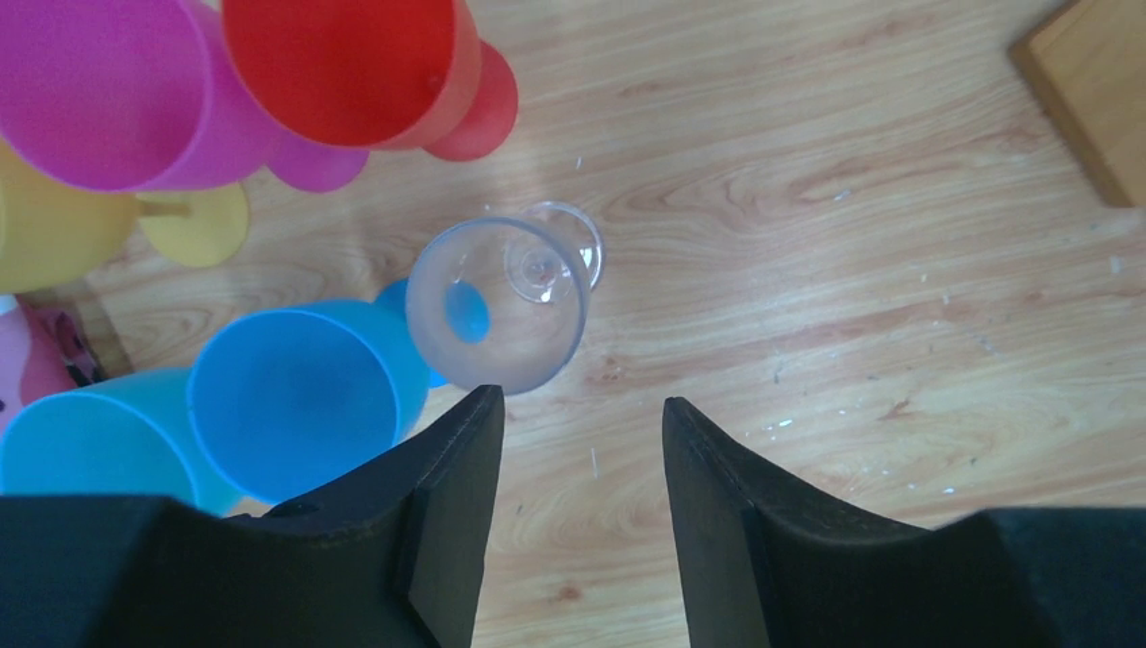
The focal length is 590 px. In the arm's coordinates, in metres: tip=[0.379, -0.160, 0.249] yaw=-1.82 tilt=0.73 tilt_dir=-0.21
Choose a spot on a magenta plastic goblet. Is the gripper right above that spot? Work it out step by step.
Magenta plastic goblet: pixel (95, 81)
Where the gripper would land: (597, 305)
Offset right in the image ~ -0.189 m
Offset up in the image ~ 0.097 m
Image right, in the arm's axes = (cos(yaw), sin(yaw)) = (cos(-1.82), sin(-1.82)) = (-0.247, -0.969)
Image up, in the arm's axes = (-sin(yaw), cos(yaw)) = (0.969, -0.247)
Move = offset right * image right + offset up * image up = -0.189 * (-0.247, -0.969) + 0.097 * (0.969, -0.247) = (0.141, 0.159) m
New position = tip + move = (0.379, -0.160) + (0.141, 0.159) = (0.520, -0.001) m
Length of the move = sqrt(0.141**2 + 0.159**2) = 0.213 m
Lined up (within 0.02 m)? 0.213 >= 0.02, so no
